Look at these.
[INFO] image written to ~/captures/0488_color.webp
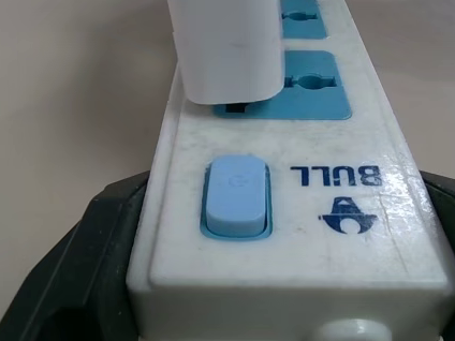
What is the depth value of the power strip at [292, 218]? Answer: 7.9 cm
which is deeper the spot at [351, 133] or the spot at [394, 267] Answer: the spot at [351, 133]
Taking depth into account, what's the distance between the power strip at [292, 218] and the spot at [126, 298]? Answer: 3.3 cm
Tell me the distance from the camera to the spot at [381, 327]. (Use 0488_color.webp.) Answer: 7.5 cm
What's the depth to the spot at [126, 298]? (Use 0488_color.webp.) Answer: 7.3 cm
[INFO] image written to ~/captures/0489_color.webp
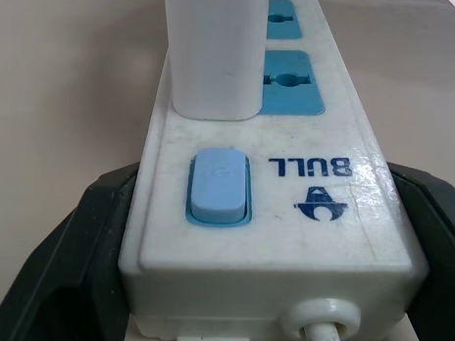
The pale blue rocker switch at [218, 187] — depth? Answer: 7.9 cm
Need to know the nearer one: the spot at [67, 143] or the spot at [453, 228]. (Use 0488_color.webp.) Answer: the spot at [453, 228]
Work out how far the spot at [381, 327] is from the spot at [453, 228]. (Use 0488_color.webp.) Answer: 2.2 cm
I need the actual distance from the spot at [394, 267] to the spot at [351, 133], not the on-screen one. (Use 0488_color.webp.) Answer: 3.6 cm
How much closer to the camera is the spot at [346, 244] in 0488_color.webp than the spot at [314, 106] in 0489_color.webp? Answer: 2.9 cm
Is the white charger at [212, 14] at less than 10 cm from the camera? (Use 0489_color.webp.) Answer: yes
